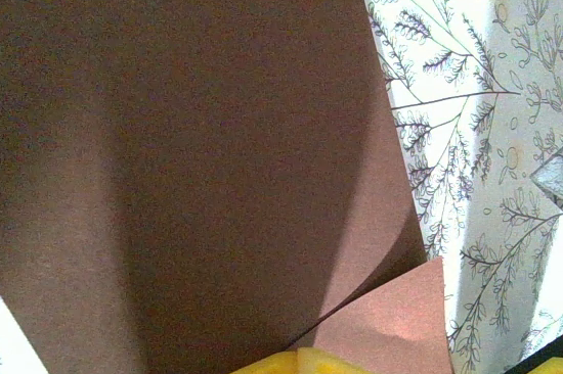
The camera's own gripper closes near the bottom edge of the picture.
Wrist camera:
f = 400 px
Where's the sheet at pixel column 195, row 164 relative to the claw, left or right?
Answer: left
